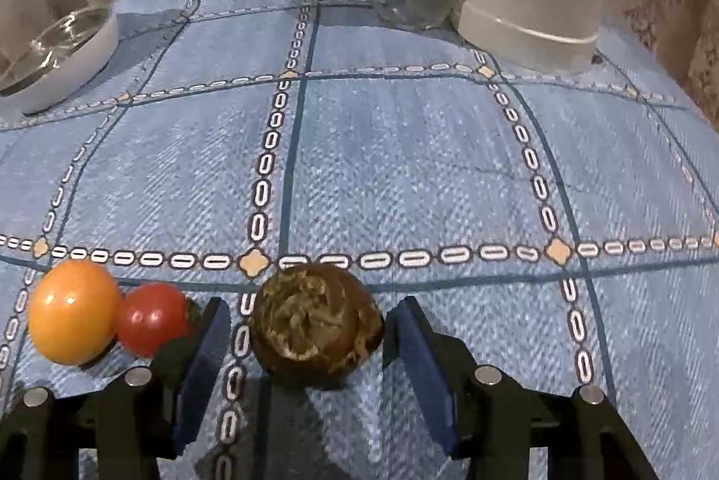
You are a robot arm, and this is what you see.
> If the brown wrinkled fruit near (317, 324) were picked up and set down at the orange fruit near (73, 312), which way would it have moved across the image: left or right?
left
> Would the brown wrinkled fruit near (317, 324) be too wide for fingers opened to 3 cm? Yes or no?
yes
